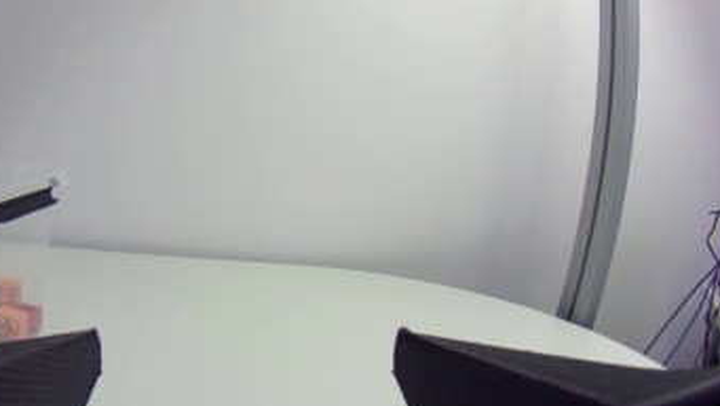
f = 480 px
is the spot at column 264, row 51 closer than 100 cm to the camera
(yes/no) Yes
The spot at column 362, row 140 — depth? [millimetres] 814 mm or so.
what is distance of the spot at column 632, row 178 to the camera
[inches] About 38.8 in.
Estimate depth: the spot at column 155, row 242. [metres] Around 0.757 m.
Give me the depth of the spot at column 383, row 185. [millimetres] Close to 840 mm.
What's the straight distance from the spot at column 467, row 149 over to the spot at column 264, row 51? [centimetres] Straight line: 39.8 cm.
